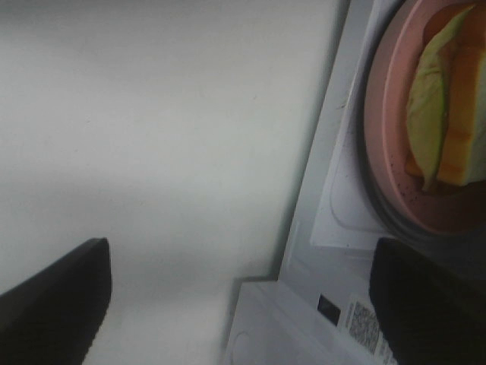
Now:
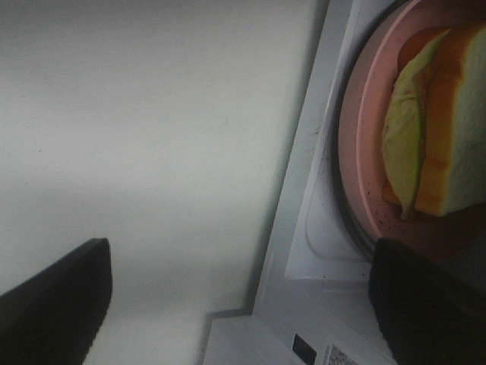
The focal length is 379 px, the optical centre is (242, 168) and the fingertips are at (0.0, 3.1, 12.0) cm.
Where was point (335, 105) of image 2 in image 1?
[361, 80]
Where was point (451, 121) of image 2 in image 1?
[474, 92]
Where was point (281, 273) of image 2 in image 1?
[306, 240]
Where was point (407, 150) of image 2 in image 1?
[430, 122]
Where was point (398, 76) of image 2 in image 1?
[423, 50]
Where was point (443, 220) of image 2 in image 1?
[464, 190]
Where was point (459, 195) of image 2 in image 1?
[481, 166]
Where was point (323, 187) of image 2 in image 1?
[348, 159]
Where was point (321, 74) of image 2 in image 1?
[348, 50]
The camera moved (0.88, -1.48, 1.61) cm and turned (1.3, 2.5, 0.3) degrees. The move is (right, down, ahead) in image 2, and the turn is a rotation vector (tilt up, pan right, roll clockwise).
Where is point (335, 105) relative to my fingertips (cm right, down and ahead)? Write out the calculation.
Same point in image 1: (361, 80)
Lens distortion: small
With the camera's turn undone = (361, 80) rotated by (-1.3, -2.5, -0.3) degrees = (342, 89)
Parallax in y = 89 − 105 = -16 px
Pixels from centre = 89 − 168 = -79 px
Depth = (focal length × move down − pixels from centre × move ahead) / parallax = (379 × (-1.48) − (-79) × 1.61) / (-16) = (-560.92 − (-127.19)) / (-16) = -433.73 / (-16) = 27.1 cm
Right of the camera = (x − centre x) × depth / focal length = (335 − 242) × 27.1 / 379 = 6.6 cm
Down from the camera = (y − centre y) × depth / focal length = (105 − 168) × 27.1 / 379 = -4.5 cm
From the fingertips = (right, down, depth) − fingertips = (6.6, -4.5, 27.1) − (0.0, 3.1, 12.0) = (6.6, -7.6, 15.1) cm
If I closed now, would that point be between the fingertips? no
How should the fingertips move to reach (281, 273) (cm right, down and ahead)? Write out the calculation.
Same point in image 1: (306, 240)
Lens distortion: small
With the camera's turn undone = (306, 240) rotated by (-1.3, -2.5, -0.3) degrees = (290, 248)
Parallax in y = 248 − 273 = -25 px
Pixels from centre = 248 − 168 = 80 px
Depth = (focal length × move down − pixels from centre × move ahead) / parallax = (379 × (-1.48) − 80 × 1.61) / (-25) = (-560.92 − 128.8) / (-25) = -689.72 / (-25) = 27.6 cm
Right of the camera = (x − centre x) × depth / focal length = (281 − 242) × 27.6 / 379 = 2.8 cm
Down from the camera = (y − centre y) × depth / focal length = (273 − 168) × 27.6 / 379 = 7.6 cm
From the fingertips = (right, down, depth) − fingertips = (2.8, 7.6, 27.6) − (0.0, 3.1, 12.0) = (2.8, 4.5, 15.6) cm
If I closed now, would that point be between the fingertips? no
